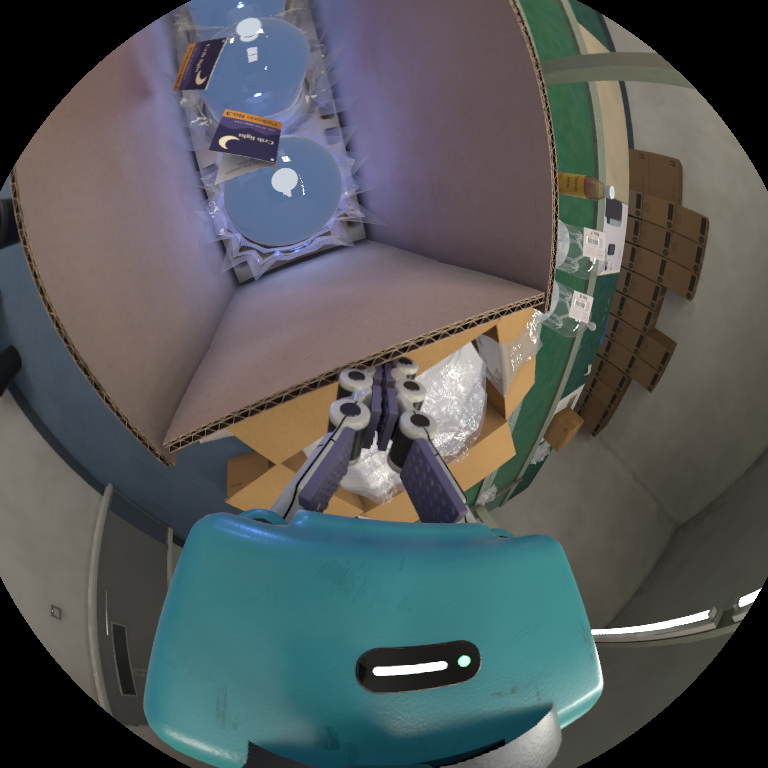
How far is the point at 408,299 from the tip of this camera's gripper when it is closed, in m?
0.052

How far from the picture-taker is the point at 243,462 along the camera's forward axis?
4.972ft

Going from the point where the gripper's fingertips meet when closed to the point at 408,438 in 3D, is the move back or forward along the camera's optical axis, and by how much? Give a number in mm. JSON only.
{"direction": "back", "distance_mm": 58}

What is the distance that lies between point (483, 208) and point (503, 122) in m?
0.070

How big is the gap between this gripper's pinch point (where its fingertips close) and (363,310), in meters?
0.043

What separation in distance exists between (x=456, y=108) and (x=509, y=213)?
95 millimetres

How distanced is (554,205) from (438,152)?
0.117 metres

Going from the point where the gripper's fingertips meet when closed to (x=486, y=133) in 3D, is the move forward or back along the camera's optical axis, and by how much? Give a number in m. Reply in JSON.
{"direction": "back", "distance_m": 0.046}

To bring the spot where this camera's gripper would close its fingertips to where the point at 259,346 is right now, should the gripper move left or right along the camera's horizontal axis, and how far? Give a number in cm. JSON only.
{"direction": "left", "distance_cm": 8.1}

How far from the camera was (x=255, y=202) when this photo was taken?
18.2 centimetres

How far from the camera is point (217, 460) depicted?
1511 millimetres

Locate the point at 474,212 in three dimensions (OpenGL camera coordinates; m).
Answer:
(0.070, 0.132, -0.161)

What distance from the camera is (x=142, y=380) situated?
0.324 ft

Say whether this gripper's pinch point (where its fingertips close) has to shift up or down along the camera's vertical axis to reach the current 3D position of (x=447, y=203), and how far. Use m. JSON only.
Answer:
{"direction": "up", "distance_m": 0.147}

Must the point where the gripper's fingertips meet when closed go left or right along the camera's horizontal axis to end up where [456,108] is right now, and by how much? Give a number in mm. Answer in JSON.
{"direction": "right", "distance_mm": 55}

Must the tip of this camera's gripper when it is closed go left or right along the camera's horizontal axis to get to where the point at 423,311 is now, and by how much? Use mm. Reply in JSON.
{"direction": "right", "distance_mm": 26}

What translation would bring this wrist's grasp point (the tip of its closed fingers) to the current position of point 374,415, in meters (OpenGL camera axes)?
(0.000, -0.021, 0.051)

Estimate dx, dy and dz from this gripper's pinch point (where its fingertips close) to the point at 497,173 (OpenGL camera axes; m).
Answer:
(0.078, 0.130, 0.030)

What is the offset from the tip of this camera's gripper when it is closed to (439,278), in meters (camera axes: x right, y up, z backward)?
(0.047, 0.074, -0.041)

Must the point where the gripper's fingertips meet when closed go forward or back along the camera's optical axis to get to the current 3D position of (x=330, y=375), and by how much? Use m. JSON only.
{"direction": "back", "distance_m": 0.035}
